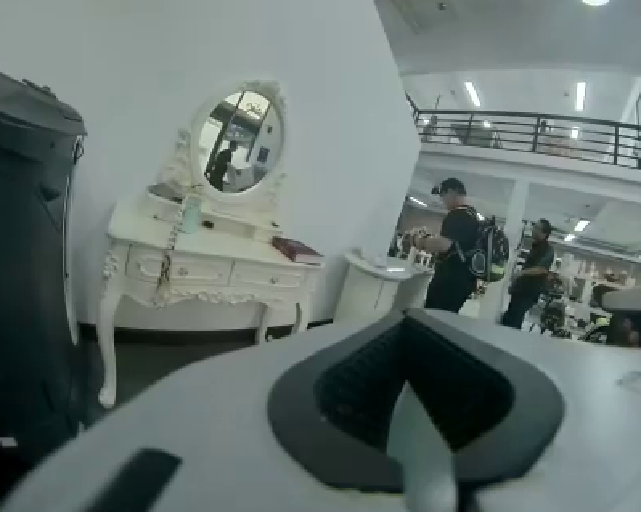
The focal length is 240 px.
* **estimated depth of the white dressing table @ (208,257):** 1.0 m.
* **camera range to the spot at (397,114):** 1.9 m.
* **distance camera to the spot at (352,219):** 2.0 m.
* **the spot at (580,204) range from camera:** 2.6 m.
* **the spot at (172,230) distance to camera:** 0.9 m.
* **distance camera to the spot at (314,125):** 1.5 m.
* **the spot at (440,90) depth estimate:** 4.5 m.
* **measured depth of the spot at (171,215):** 1.0 m.
